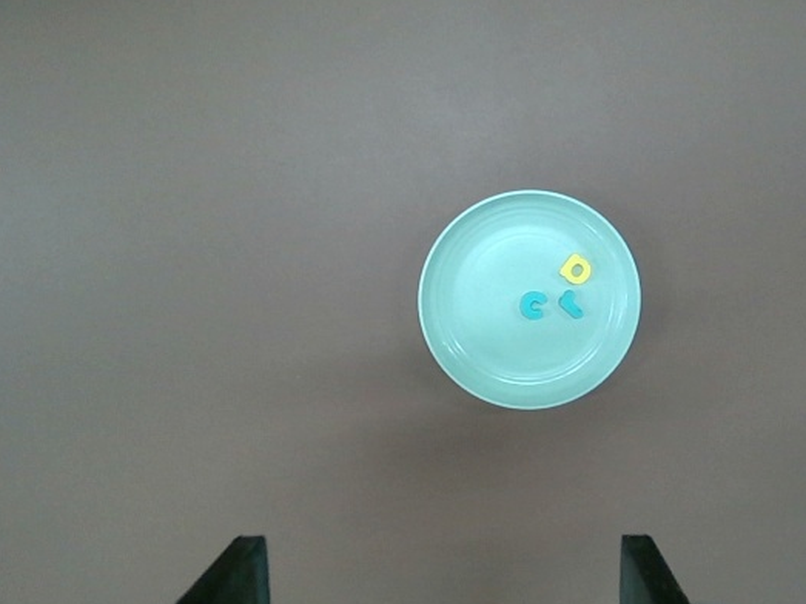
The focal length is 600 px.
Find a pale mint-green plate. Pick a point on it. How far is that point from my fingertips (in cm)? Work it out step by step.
Where the fingertips would meet: at (446, 548), depth: about 16.4 cm
Pale mint-green plate: at (538, 350), depth: about 55.7 cm
Forward = object depth - fingertip depth = 55.7 - 16.4 = 39.3 cm
Right of the fingertips: about 6.1 cm
Down from the fingertips: about -3.6 cm
Distance = sqrt(forward^2 + right^2 + down^2) = sqrt(39.3^2 + 6.1^2 + (-3.6)^2) = 39.9 cm
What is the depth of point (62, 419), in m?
0.568
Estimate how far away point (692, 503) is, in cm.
59.1
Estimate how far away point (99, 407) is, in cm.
56.6
